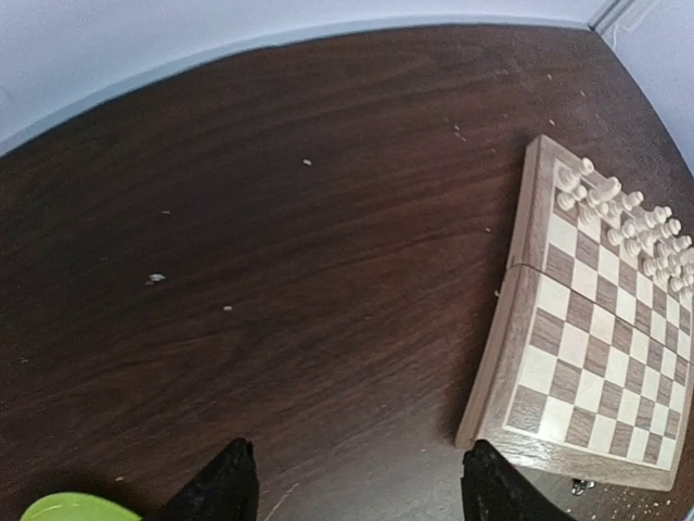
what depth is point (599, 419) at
about 23.8 centimetres
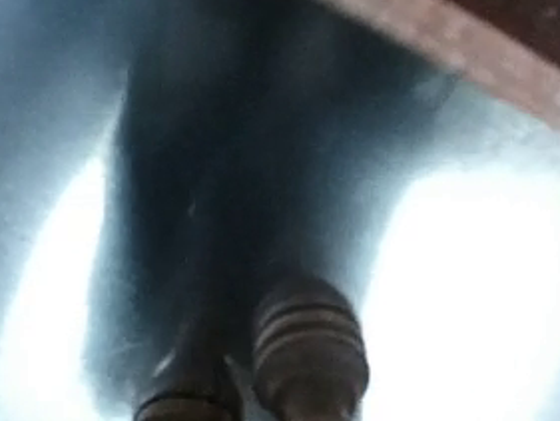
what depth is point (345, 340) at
about 8.4 centimetres
